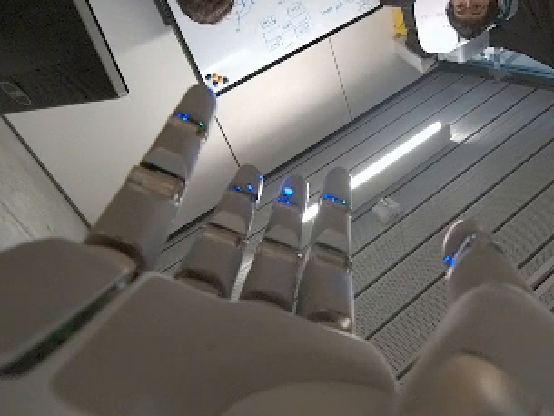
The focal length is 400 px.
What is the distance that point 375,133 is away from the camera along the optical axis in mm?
2603

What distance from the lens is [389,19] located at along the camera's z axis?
2.611 metres

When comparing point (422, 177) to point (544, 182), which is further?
point (422, 177)

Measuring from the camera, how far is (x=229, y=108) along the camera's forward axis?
2452 millimetres

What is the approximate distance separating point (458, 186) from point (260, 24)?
4.146 feet

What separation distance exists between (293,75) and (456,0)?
48.20 inches

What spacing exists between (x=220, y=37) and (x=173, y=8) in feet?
0.765

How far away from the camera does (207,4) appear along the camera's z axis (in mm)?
1308

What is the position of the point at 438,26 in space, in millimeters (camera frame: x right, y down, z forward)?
(844, -873, 1978)

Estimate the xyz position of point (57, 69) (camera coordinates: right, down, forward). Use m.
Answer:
(-0.427, -0.255, 0.886)

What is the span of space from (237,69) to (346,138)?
2.962 feet

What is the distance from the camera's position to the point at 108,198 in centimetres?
241.8

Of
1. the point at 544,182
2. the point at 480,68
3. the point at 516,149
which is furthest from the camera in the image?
the point at 480,68

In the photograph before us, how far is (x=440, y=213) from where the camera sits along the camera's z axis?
1.834 m

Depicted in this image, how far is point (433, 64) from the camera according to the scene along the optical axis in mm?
2800

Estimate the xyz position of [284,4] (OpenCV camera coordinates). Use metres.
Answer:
(0.052, -0.965, 2.084)

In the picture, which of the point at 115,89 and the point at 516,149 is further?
the point at 516,149

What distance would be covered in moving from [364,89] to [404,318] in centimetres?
171.1

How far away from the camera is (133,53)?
7.181ft

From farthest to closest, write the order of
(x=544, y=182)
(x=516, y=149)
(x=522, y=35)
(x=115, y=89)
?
(x=522, y=35), (x=516, y=149), (x=544, y=182), (x=115, y=89)

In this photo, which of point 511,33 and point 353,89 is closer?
point 511,33

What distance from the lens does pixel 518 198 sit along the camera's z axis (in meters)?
1.705

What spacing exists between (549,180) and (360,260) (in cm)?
95.5
